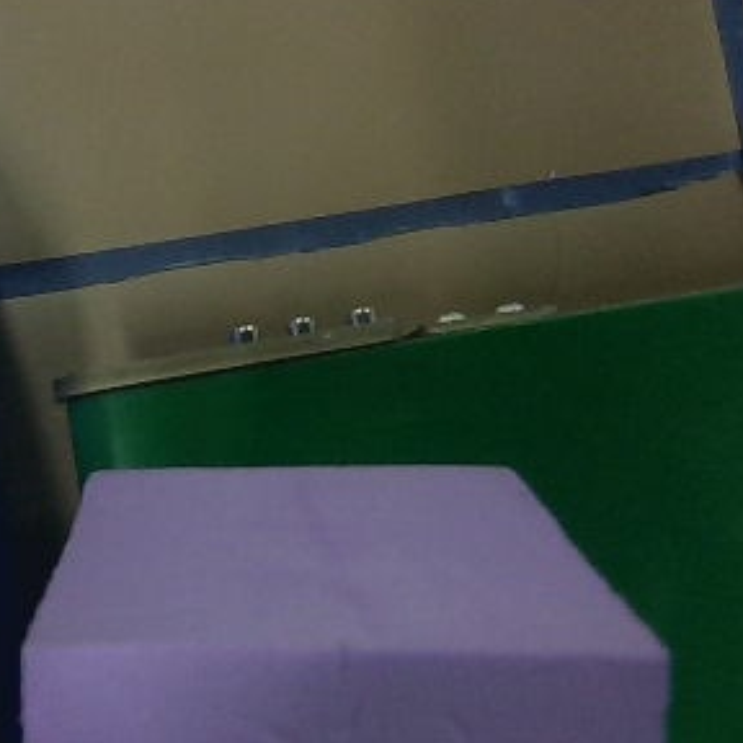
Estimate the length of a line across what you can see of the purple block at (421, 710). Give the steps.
Real size ≈ 6.1 cm
Opposite edges: (21, 710), (666, 710)
Size in the image = 666 - 21 = 645 px
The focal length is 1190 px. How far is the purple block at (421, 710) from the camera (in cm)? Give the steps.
Distance from the camera = focal length * real size / size in the image = 1190 * 6.1 / 645 = 11.3 cm
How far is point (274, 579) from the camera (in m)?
0.13
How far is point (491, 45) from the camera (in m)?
0.33
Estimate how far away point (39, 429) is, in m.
0.32
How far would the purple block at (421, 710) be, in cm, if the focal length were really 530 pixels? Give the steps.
Distance from the camera = focal length * real size / size in the image = 530 * 6.1 / 645 = 5.0 cm
